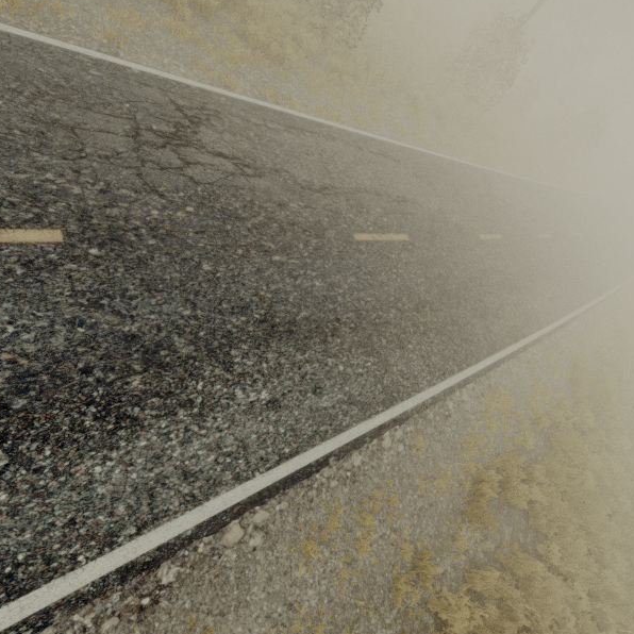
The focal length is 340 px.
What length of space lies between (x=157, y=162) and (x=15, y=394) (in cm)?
384

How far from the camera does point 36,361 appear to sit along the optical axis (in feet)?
11.5

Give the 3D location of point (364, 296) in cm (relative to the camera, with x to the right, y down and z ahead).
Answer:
(95, -41, 684)

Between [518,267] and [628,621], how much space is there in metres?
9.82

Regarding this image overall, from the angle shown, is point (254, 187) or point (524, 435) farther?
point (524, 435)

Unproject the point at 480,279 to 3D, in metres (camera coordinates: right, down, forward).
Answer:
(4.82, -1.10, 10.11)

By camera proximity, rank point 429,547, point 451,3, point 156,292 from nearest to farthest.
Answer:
point 156,292 → point 429,547 → point 451,3

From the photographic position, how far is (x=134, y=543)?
340 centimetres

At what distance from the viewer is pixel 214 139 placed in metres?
6.37

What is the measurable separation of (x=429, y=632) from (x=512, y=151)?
22.4m

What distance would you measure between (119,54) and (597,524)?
550 inches

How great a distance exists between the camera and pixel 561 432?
9.01m

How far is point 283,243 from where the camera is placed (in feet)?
20.3

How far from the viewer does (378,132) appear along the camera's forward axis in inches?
428

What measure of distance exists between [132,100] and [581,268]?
19.7 metres

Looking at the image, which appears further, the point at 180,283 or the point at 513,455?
the point at 513,455

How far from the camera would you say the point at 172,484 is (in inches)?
149

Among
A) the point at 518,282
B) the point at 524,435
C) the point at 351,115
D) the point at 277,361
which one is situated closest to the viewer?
the point at 277,361

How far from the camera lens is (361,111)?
35.0 ft

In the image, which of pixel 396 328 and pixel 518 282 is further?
pixel 518 282
